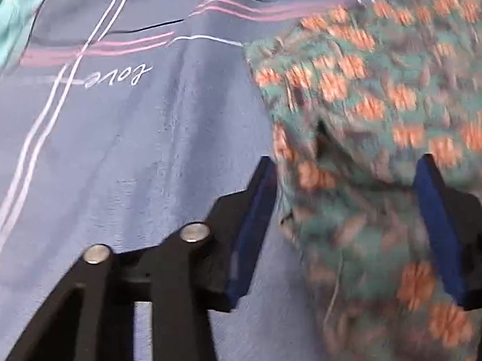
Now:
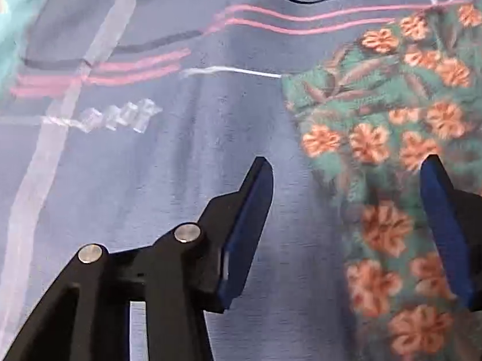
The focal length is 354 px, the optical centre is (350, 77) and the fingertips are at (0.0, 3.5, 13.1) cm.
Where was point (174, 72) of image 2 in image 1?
[159, 46]
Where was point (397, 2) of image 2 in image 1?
[332, 2]
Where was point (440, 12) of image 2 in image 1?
[362, 8]
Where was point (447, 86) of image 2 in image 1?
[357, 49]
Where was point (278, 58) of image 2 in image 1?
[242, 33]
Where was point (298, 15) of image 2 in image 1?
[257, 8]
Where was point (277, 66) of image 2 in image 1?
[241, 38]
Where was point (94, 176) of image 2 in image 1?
[92, 117]
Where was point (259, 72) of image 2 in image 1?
[228, 41]
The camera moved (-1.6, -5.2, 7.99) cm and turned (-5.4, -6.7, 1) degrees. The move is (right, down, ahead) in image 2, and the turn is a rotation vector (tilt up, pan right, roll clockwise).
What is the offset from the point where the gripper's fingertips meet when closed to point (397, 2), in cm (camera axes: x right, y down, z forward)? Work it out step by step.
Same point in image 1: (332, 2)
Lens distortion: small
Without the rotation = (332, 2) rotated by (5.4, 6.7, -1) degrees = (372, -34)
Shift in y = -34 − 2 = -36 px
Pixels from centre = -34 − 77 = -111 px
Depth = (focal length × move down − pixels from centre × move ahead) ÷ shift = (354 × (-5.2) − (-111) × 7.99) ÷ (-36) = (-1840.8 − (-886.89)) ÷ (-36) = -953.91 ÷ (-36) = 26.5 cm
Right of the camera ≈ 3.6 cm
Down from the camera ≈ -5.8 cm
From the fingertips = (right, down, depth) − fingertips = (3.6, -5.8, 26.5) − (0.0, 3.5, 13.1) = (3.6, -9.3, 13.4) cm
Between the fingers? no
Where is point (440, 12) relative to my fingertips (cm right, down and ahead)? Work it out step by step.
Same point in image 1: (362, 8)
Lens distortion: small
Without the rotation = (362, 8) rotated by (5.4, 6.7, -1) degrees = (403, -29)
Shift in y = -29 − 12 = -41 px
Pixels from centre = -29 − 77 = -106 px
Depth = (focal length × move down − pixels from centre × move ahead) ÷ shift = (354 × (-5.2) − (-106) × 7.99) ÷ (-41) = (-1840.8 − (-846.94)) ÷ (-41) = -993.86 ÷ (-41) = 24.2 cm
Right of the camera ≈ 6.4 cm
Down from the camera ≈ -4.6 cm
From the fingertips = (right, down, depth) − fingertips = (6.4, -4.6, 24.2) − (0.0, 3.5, 13.1) = (6.4, -8.1, 11.1) cm
Between the fingers? no
